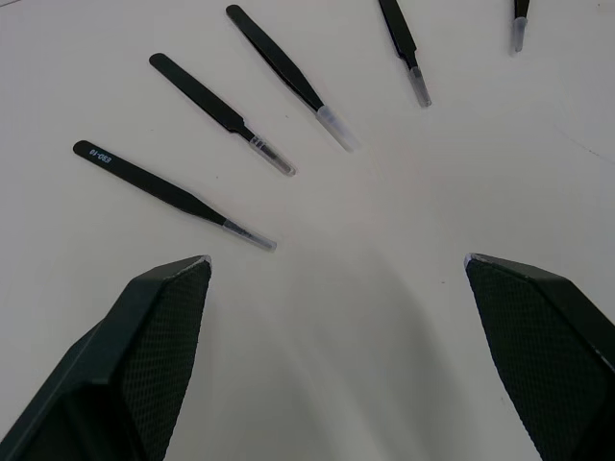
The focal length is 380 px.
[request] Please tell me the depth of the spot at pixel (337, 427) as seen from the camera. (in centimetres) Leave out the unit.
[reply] 12.2
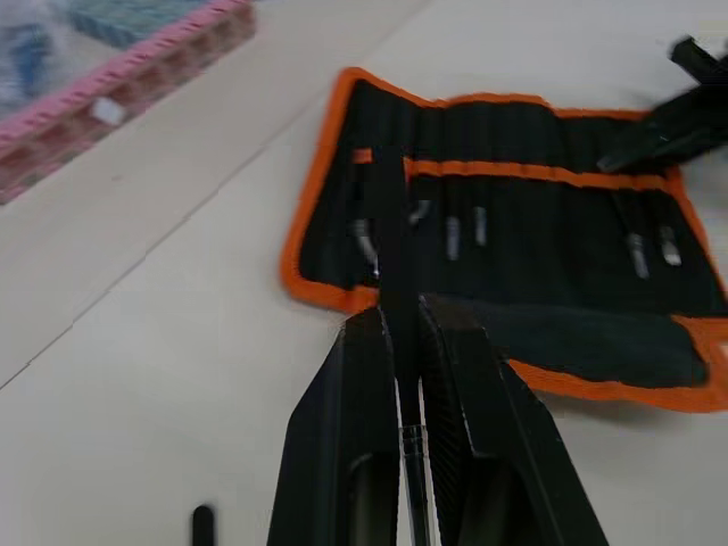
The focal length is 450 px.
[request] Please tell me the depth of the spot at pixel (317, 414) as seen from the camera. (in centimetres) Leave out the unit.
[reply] 6.5
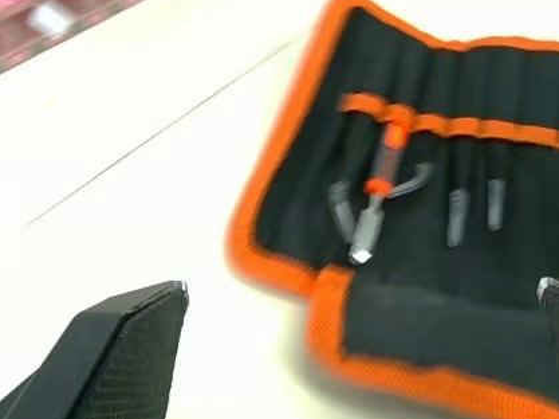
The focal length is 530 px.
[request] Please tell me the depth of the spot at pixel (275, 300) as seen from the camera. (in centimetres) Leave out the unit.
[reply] 19.9
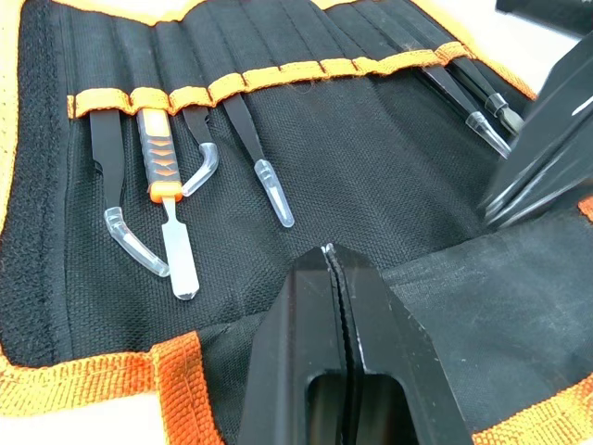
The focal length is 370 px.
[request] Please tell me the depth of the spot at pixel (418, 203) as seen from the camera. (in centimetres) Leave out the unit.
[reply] 12.1
